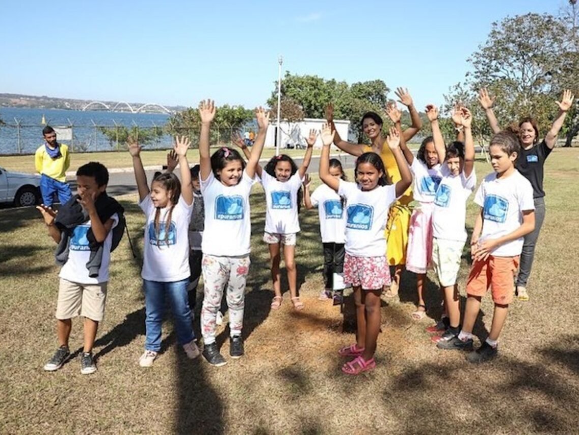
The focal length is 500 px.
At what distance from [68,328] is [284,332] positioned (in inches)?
74.0

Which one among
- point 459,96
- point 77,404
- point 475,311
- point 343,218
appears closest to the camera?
point 77,404

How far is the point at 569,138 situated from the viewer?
50358mm

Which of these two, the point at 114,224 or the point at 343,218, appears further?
the point at 343,218

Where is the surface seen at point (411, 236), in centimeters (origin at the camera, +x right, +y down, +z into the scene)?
(129, 20, 522)

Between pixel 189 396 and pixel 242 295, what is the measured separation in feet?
3.01

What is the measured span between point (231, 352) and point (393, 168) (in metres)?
2.56

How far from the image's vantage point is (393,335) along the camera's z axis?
4704mm

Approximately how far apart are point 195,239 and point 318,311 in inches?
61.1

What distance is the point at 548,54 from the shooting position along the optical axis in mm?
30976

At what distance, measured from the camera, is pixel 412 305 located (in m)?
5.54

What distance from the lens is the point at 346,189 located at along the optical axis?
13.1 ft

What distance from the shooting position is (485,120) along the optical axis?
24.4 metres

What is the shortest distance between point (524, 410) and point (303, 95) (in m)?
49.2

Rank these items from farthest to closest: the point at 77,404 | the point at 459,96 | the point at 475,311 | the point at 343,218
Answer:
the point at 459,96
the point at 343,218
the point at 475,311
the point at 77,404

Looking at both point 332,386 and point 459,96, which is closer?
point 332,386

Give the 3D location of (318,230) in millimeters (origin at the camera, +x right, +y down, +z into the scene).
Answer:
(541, 229, 9099)

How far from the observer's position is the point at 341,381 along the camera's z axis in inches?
150

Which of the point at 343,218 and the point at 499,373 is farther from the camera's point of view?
the point at 343,218

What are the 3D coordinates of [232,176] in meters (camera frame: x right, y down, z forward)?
(-0.45, -0.33, 3.96)

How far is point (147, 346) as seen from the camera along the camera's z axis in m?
4.09

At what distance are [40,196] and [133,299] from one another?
25.8 ft

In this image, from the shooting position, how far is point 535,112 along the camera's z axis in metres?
23.6
